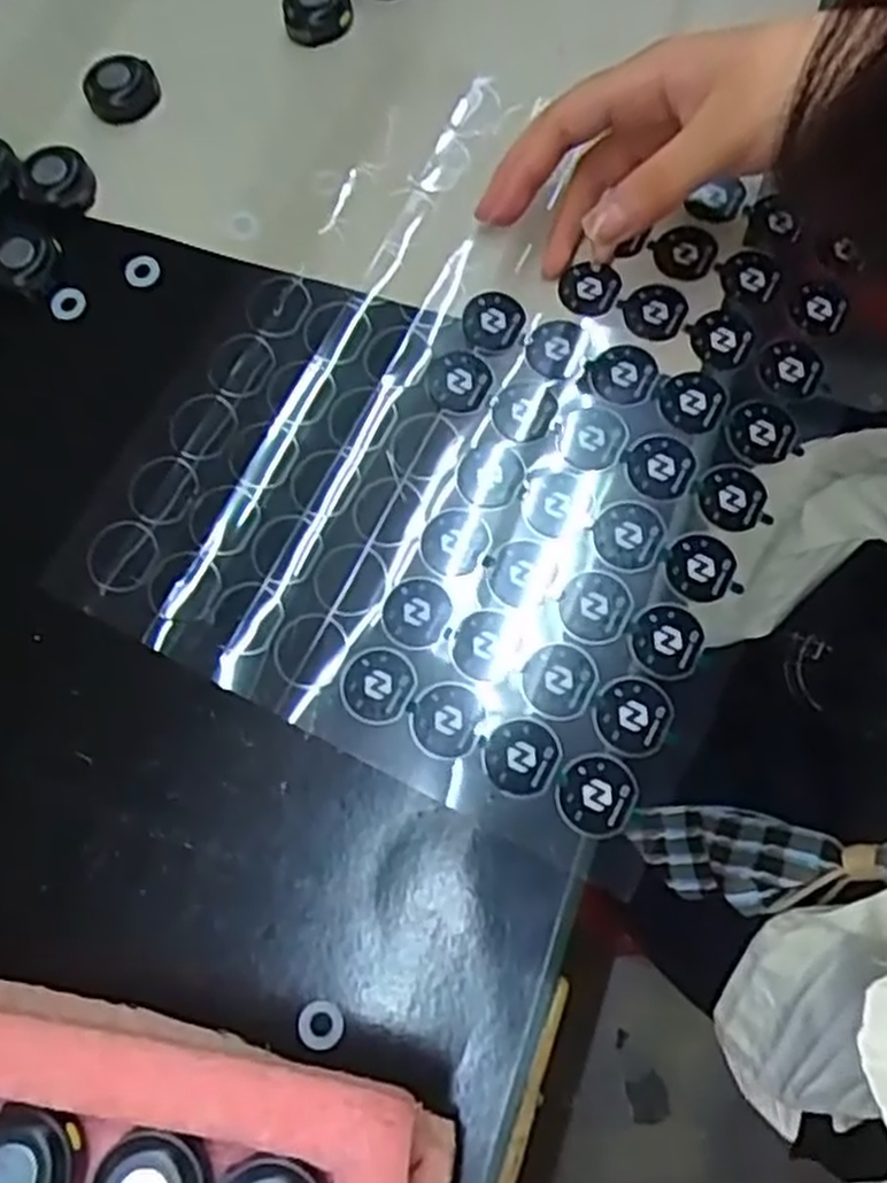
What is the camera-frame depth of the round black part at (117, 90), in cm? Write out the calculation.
Edges: (82, 90), (161, 90)
True span across the line of sight ≈ 3.4 cm
Span in pixels = 161 - 82 = 79 px
Focal length ≈ 900 px
Depth = focal length × true span / span in pixels = 900 × 3.4 / 79 = 38.7 cm
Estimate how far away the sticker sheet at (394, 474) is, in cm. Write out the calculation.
Edges: (737, 181), (413, 788)
True span across the line of sight ≈ 25.7 cm
Span in pixels = √((737 - 413)² + (788 - 181)²) = 688 px
Depth = focal length × true span / span in pixels = 900 × 25.7 / 688 = 33.6 cm
